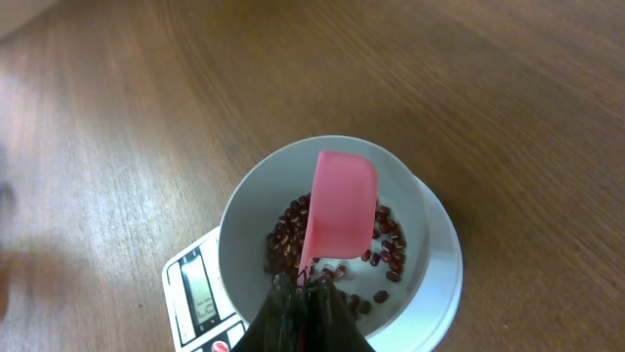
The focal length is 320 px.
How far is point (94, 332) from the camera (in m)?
0.28
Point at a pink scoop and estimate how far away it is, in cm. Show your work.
Pixel: (344, 195)
Edges: (334, 257), (351, 154)
Apparent span = sqrt((351 - 334)^2 + (257 - 154)^2) = 104 px
True span ≈ 3.8 cm
Distance from the camera = focal length * true span / apparent span = 320 * 3.8 / 104 = 11.7 cm
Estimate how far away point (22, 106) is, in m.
0.52
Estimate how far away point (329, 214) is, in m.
0.11
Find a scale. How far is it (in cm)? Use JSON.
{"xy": [209, 328], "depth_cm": 23.4}
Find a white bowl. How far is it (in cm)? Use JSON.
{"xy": [278, 180], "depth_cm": 21.6}
